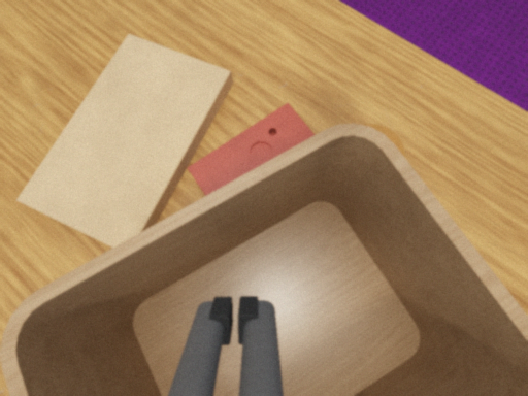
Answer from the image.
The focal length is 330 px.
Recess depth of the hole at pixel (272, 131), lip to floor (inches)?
0.4 inches
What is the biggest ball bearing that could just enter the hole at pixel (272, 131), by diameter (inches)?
0.3 inches
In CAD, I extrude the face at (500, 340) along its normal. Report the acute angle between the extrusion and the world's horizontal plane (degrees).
0°
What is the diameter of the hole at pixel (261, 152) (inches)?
0.9 inches
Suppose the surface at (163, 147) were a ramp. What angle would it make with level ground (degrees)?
0°
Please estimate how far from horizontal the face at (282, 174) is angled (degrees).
89°
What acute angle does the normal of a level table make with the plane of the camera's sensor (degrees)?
73°
